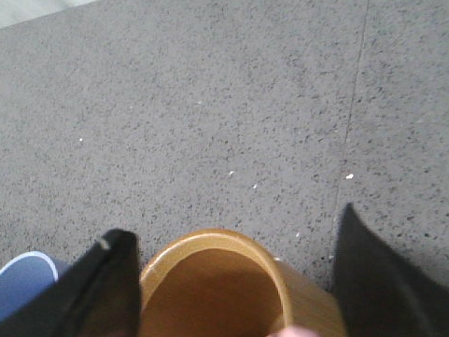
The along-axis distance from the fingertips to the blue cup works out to 0.161 meters.
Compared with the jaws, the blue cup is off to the left.
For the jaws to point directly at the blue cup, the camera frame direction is down.
